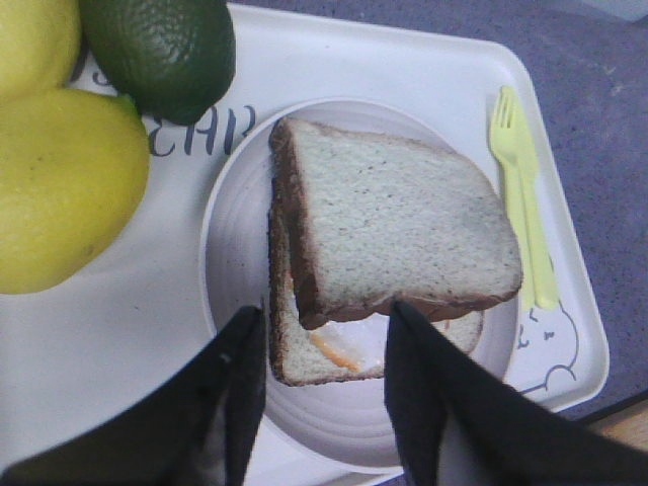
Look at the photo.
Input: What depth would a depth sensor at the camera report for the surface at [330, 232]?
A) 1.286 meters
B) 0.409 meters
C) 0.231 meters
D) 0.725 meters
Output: C
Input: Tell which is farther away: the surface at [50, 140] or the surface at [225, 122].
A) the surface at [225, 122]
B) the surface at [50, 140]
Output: A
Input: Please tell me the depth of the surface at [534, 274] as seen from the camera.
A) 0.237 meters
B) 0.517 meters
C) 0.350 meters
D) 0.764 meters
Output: C
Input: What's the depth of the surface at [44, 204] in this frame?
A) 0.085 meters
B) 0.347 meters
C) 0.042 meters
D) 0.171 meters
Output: D
